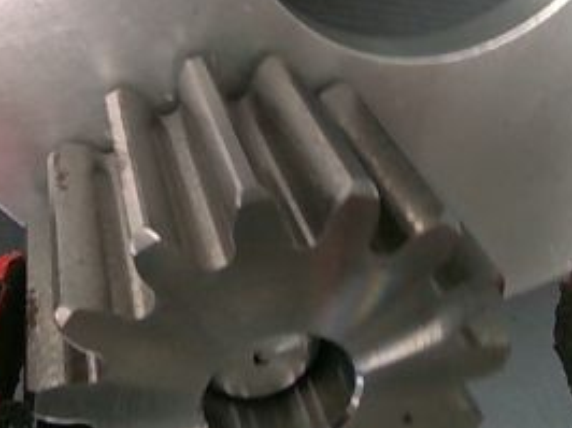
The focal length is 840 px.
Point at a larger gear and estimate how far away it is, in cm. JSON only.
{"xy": [261, 308], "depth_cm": 7.8}
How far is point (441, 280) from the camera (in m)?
0.08
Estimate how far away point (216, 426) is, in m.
0.09
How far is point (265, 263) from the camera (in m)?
0.07
